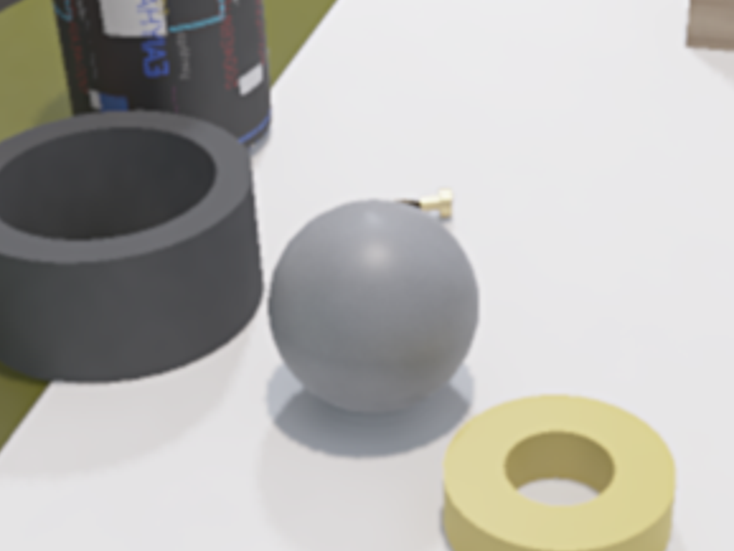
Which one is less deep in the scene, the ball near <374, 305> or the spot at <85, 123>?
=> The ball near <374, 305>
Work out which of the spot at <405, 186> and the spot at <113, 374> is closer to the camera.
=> The spot at <113, 374>
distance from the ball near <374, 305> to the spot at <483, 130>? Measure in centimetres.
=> 21.3 cm
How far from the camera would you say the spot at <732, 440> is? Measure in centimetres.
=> 44.8 cm
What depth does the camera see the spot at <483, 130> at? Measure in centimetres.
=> 62.1 cm
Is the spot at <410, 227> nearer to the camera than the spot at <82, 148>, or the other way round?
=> The spot at <410, 227>
